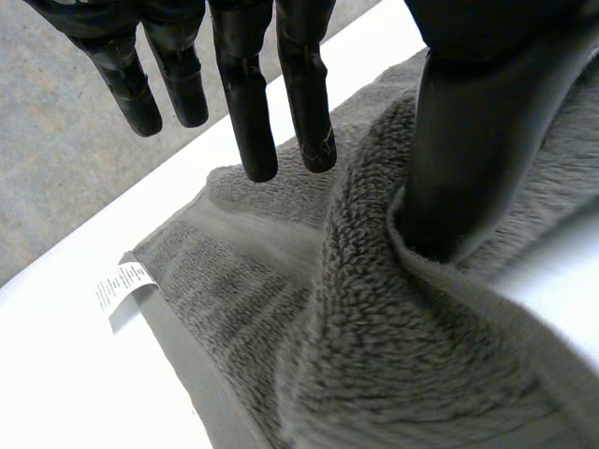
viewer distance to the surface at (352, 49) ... 56.5 centimetres
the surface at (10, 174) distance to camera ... 53.8 centimetres
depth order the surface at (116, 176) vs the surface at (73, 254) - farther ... The surface at (116, 176)
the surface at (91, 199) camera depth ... 59.6 centimetres
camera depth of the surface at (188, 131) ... 63.3 centimetres
